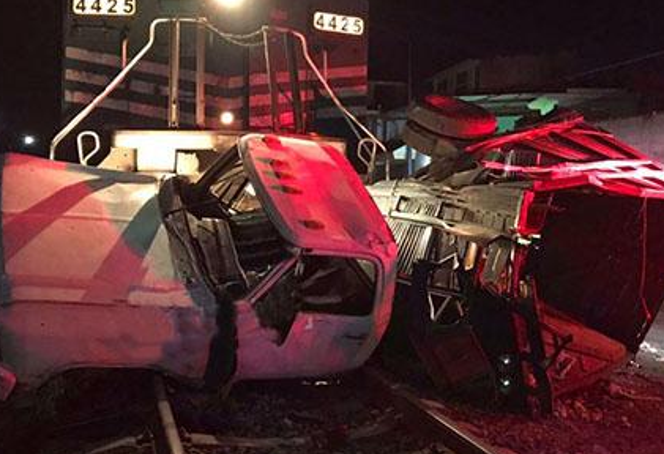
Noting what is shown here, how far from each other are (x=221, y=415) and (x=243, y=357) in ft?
2.17

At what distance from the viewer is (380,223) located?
6691 millimetres

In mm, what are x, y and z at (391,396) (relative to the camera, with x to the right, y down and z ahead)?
(473, 1334, 6422)

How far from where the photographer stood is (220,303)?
582 cm

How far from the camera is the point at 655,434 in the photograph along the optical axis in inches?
266

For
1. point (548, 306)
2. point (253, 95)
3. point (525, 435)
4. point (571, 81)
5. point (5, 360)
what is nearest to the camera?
point (5, 360)

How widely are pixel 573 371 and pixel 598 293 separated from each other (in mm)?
1296

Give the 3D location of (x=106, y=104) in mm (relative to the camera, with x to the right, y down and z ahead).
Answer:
(-2989, -1622, 10890)

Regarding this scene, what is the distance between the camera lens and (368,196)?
7113 millimetres

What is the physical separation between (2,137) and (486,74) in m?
26.4

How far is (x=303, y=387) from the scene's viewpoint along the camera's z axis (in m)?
7.16

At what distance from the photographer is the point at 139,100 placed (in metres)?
11.2

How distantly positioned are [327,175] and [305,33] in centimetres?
488

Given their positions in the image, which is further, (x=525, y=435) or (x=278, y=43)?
(x=278, y=43)

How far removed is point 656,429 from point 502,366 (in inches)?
57.4

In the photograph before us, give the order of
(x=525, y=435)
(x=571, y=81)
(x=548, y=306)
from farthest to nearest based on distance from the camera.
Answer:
(x=571, y=81)
(x=548, y=306)
(x=525, y=435)

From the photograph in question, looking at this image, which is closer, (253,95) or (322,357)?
(322,357)

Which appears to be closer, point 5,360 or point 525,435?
point 5,360

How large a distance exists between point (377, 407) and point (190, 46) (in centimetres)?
651

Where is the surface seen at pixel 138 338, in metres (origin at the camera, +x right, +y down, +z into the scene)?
(-1.32, 0.75, 5.58)

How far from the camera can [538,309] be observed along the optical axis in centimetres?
700

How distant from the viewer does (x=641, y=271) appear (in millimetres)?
7935

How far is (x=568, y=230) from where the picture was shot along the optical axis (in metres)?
8.17
